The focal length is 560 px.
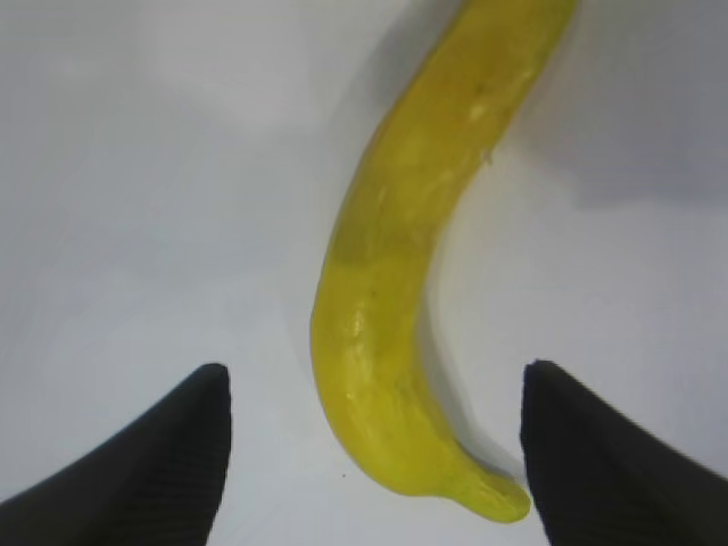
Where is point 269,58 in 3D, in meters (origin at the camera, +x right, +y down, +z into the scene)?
(-0.035, -0.072, 0.206)

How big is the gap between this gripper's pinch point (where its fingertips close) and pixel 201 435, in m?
0.037

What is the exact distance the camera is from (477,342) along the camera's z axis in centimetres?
20.8

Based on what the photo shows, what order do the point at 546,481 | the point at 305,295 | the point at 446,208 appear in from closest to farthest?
the point at 546,481, the point at 446,208, the point at 305,295

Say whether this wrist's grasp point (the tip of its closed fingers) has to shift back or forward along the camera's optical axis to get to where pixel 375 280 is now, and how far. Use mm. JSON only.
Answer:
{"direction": "forward", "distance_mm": 54}

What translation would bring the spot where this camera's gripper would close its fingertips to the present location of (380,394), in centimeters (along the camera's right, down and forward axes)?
(0.3, 1.3, 5.9)

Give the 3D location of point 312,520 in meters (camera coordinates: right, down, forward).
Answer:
(-0.022, 0.110, 0.232)

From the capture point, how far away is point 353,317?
17.6 centimetres

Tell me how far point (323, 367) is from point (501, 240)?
0.077 m

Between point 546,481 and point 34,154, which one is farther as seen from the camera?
point 34,154

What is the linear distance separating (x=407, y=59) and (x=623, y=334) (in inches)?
4.83

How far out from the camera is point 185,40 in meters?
0.210

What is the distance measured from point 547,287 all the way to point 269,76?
12.7 cm

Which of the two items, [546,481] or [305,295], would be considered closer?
[546,481]

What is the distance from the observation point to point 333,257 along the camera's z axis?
0.596ft

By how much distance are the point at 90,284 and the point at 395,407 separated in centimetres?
13.9

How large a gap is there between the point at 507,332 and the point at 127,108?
16.8 centimetres

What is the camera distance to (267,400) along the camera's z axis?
0.746 feet

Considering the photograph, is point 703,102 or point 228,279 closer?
point 703,102

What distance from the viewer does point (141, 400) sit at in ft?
0.782

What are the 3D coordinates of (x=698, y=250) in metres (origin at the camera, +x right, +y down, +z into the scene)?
(0.112, -0.001, 0.189)

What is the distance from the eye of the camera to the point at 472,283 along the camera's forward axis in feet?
0.672

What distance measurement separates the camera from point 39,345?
24.3 centimetres

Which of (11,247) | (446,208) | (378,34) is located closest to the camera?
(446,208)

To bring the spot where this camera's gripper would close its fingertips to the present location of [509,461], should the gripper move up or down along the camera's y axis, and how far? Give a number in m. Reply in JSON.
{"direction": "down", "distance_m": 0.046}

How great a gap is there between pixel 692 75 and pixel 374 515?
0.197 metres

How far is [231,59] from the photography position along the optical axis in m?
0.208
